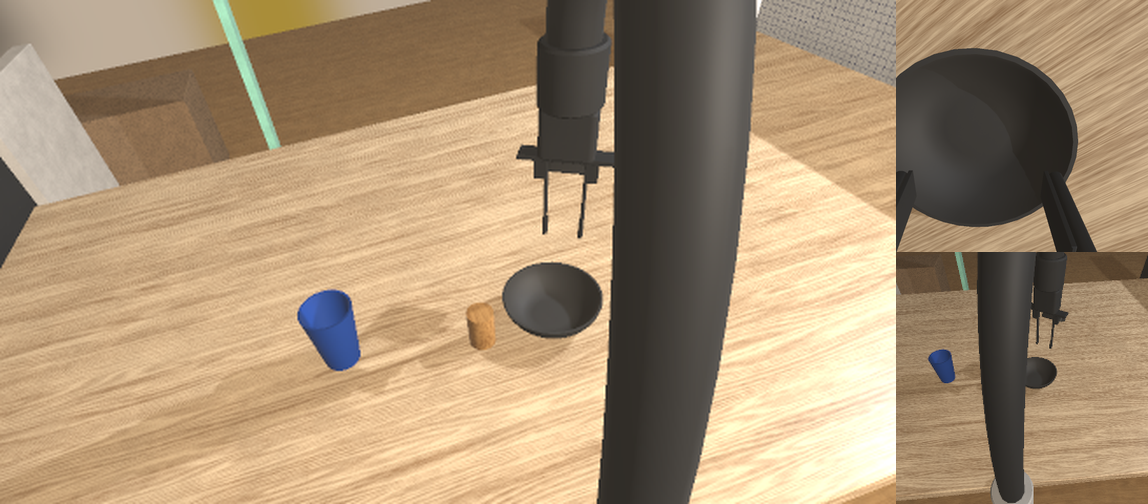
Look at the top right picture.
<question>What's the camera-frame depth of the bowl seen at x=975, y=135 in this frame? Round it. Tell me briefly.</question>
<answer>Close to 0.18 m.</answer>
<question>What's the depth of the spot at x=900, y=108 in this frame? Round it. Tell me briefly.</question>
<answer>Close to 0.15 m.</answer>
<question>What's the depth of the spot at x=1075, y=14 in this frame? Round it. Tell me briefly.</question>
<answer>Close to 0.16 m.</answer>
